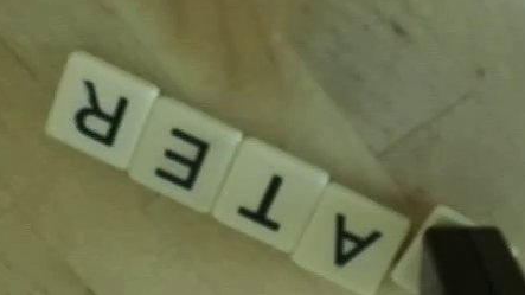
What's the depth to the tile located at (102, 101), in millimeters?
about 172mm
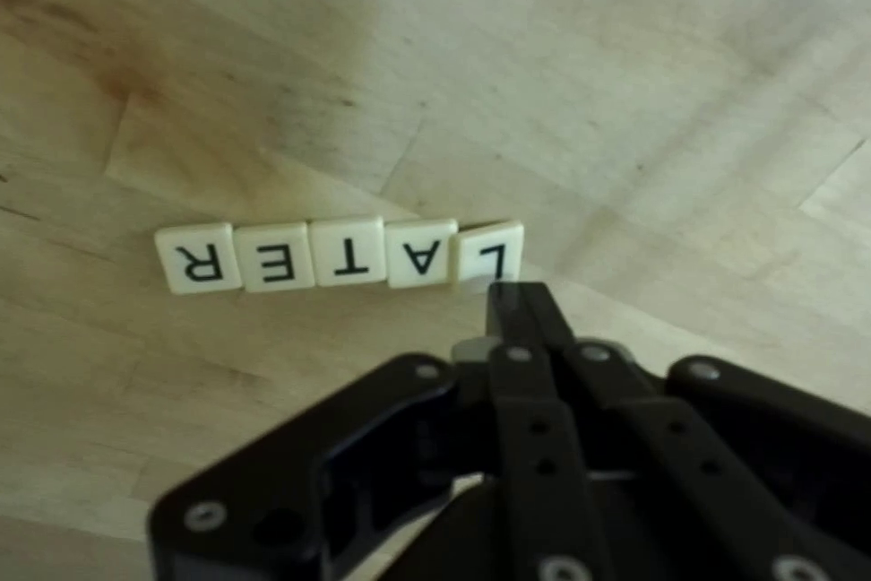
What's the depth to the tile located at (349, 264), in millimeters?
about 171mm
